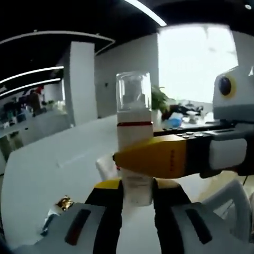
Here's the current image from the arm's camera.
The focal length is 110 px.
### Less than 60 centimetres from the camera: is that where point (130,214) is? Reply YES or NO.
YES

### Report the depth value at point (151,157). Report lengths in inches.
2.6 inches

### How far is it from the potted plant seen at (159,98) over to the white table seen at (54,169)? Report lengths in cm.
95.8 centimetres

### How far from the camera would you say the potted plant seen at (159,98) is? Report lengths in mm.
963 millimetres

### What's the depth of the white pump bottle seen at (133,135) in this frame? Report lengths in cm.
7.6 centimetres

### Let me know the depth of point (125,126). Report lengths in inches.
3.0 inches

